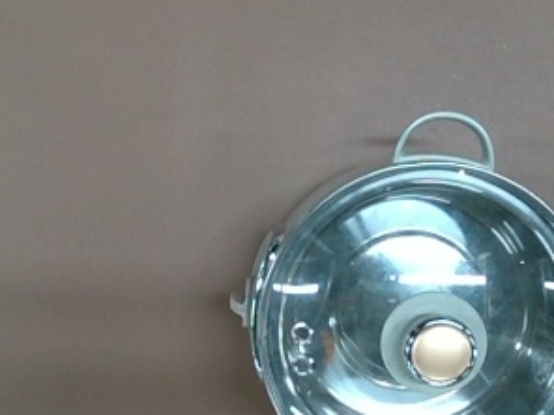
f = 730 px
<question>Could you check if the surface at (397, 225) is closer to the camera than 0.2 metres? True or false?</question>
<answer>false</answer>
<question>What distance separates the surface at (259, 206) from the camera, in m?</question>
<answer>0.633 metres</answer>
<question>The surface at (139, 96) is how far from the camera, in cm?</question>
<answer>63.6 centimetres</answer>
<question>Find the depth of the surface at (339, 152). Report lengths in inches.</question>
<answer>24.8 inches</answer>
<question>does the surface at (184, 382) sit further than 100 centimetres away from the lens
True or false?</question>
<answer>false</answer>
